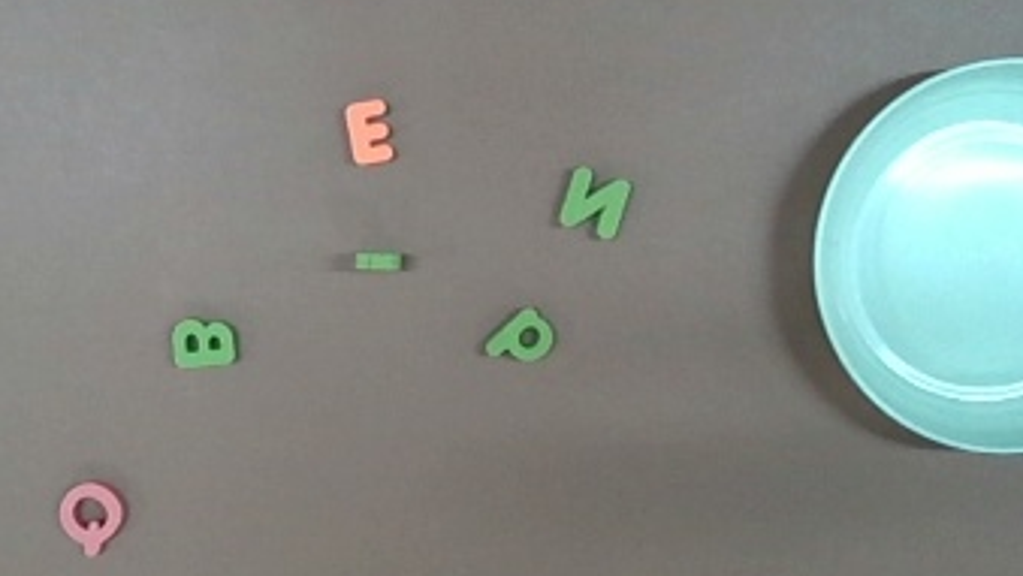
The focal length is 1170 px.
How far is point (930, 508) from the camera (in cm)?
61.4
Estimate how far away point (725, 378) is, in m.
0.611
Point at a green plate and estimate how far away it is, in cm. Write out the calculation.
Location: (1009, 248)
Endpoints: (1012, 61), (1012, 450)
Size in the image = 450 − 61 = 389 px
Physical size ≈ 19.6 cm
Distance from the camera = focal length × physical size ÷ size in the image = 1170 × 19.6 ÷ 389 = 59.0 cm
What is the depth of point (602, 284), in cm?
60.9
